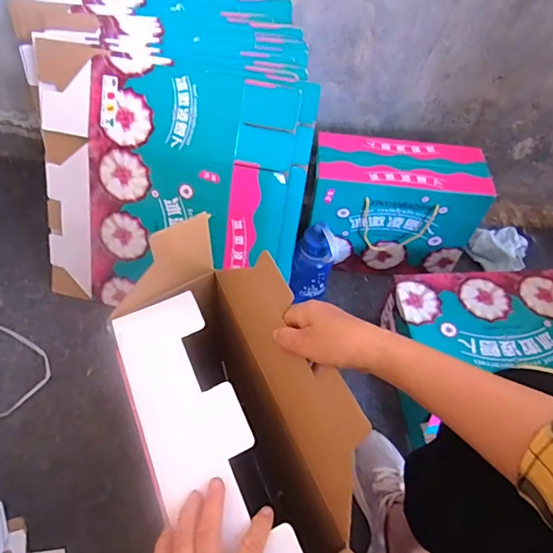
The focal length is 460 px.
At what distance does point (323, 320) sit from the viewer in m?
0.397

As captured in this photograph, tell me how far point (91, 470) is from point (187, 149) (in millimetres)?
564

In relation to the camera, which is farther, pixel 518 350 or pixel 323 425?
pixel 518 350

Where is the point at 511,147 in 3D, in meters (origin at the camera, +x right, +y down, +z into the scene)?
(0.553, -0.303, 1.073)

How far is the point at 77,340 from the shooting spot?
0.892 m

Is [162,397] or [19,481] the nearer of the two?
[162,397]

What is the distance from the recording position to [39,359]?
0.863 meters

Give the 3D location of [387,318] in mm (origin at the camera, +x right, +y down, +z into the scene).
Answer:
(222, 85, 914)

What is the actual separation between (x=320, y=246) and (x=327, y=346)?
47.5cm

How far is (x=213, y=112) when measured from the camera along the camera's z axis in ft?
2.519

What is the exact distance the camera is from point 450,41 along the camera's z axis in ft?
2.846

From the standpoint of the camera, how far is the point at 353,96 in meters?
0.953

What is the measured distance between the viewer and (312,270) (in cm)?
89.4

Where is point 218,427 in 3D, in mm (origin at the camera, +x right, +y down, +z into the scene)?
(-56, 145, 438)

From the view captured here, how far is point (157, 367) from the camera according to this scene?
18.65 inches

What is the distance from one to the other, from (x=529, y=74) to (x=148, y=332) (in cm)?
90.5

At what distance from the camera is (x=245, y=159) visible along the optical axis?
783 millimetres

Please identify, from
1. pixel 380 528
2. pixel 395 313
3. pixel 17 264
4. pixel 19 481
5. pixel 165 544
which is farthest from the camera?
pixel 17 264

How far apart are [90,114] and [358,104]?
53.5 centimetres

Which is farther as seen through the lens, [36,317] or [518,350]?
[36,317]

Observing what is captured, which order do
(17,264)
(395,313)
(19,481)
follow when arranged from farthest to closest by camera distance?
1. (17,264)
2. (395,313)
3. (19,481)

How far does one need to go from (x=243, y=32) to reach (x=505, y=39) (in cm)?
49.6

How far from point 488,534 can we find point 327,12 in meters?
0.821
